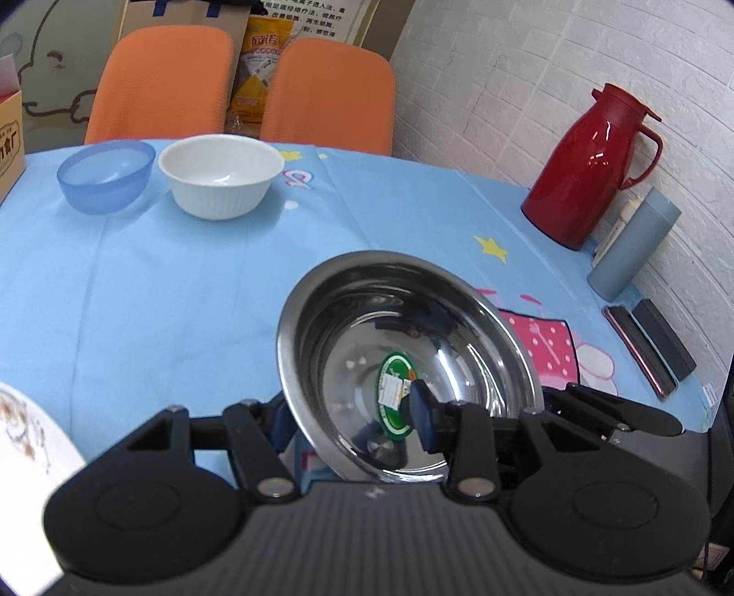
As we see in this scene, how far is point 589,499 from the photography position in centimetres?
4.9

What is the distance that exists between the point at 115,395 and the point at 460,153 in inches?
35.91

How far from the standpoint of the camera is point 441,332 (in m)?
0.20

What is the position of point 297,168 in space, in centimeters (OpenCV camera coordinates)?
(-9.6, -16.0, 37.2)

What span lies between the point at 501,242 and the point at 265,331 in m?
0.32

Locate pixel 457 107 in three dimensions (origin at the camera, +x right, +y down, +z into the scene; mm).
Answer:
(216, -552, 828)

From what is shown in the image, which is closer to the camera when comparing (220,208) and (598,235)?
(220,208)

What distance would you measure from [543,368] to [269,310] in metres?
0.23

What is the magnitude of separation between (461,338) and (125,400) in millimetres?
193

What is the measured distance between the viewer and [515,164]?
2.257 feet

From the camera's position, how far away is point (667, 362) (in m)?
0.36

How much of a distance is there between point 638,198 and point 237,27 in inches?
43.68

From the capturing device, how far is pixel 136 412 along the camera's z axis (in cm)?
13.7

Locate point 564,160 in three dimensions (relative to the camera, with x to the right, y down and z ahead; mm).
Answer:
(295, -232, 455)

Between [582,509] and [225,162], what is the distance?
0.36 metres

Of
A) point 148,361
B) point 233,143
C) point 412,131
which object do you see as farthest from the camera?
point 412,131

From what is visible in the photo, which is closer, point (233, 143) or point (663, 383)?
point (233, 143)

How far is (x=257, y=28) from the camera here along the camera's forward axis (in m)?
0.80

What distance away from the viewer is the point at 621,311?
0.40 meters

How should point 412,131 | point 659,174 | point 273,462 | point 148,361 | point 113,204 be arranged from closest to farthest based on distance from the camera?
point 273,462 < point 148,361 < point 113,204 < point 659,174 < point 412,131

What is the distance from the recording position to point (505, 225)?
1.525 ft

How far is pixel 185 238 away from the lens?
9.29 inches

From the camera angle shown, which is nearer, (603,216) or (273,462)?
(273,462)
